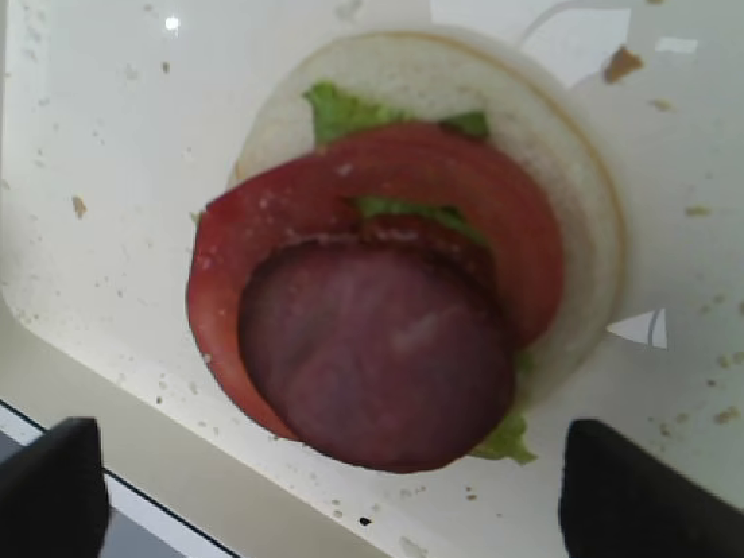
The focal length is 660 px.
fingertips to the meat patty at 378,352: 2.7cm
